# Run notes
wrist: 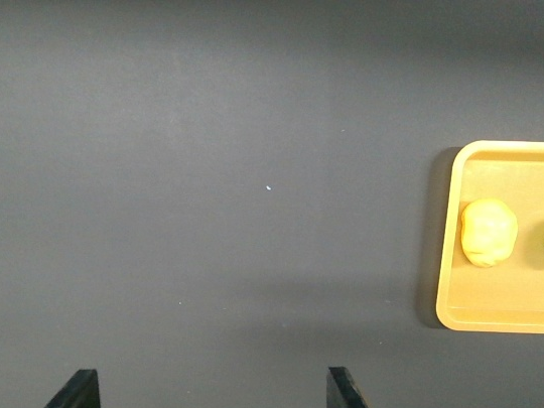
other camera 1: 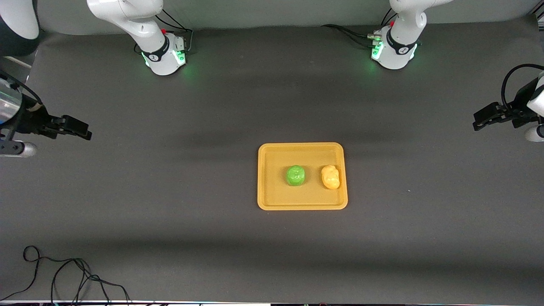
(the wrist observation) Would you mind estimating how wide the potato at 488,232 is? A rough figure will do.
around 7 cm
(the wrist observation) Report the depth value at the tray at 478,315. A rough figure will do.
around 55 cm
